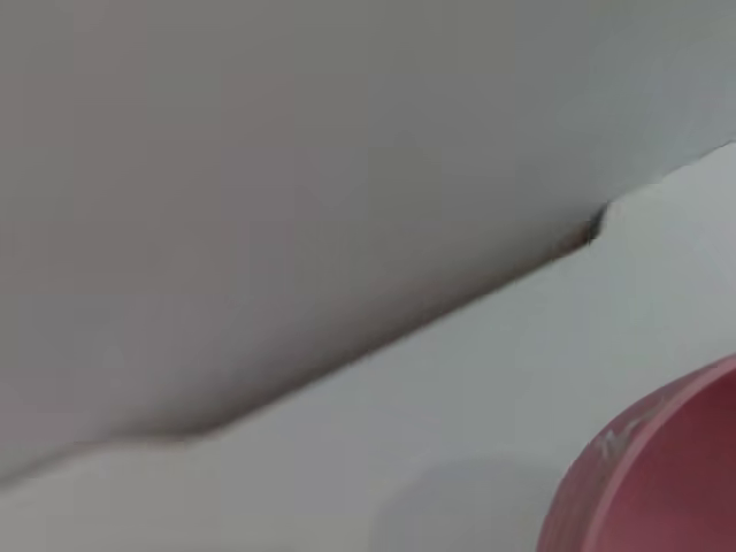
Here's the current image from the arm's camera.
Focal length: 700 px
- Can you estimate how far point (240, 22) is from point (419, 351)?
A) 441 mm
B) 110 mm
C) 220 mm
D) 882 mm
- C
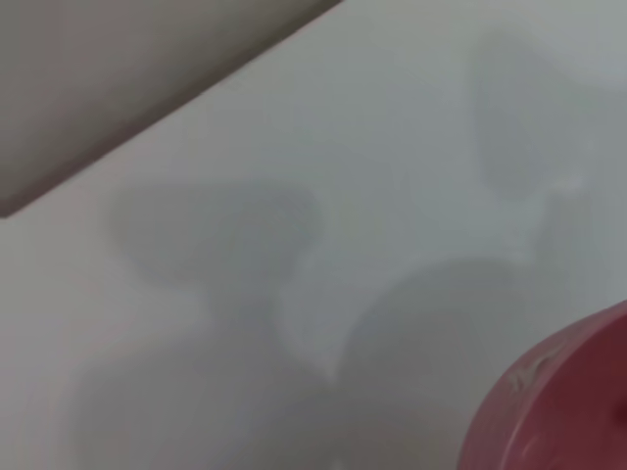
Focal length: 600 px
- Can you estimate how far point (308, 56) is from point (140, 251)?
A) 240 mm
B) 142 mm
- B
